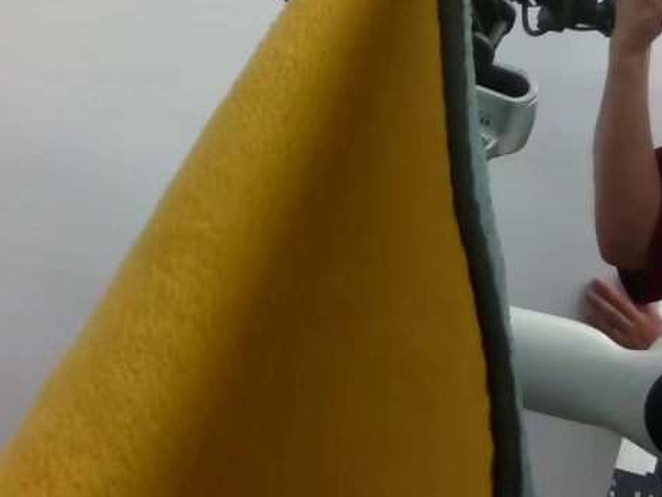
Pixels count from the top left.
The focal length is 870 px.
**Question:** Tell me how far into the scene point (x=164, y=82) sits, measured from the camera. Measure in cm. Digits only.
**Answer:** 74.1

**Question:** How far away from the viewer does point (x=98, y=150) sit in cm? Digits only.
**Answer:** 72.8

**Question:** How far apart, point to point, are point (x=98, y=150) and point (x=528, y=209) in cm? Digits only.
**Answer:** 44.2

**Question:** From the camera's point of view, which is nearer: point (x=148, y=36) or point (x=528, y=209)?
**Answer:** point (x=148, y=36)

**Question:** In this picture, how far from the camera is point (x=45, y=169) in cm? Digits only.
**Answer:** 71.7

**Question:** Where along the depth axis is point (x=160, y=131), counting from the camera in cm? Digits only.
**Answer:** 74.0

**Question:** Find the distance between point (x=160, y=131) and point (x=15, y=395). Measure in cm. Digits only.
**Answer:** 24.6

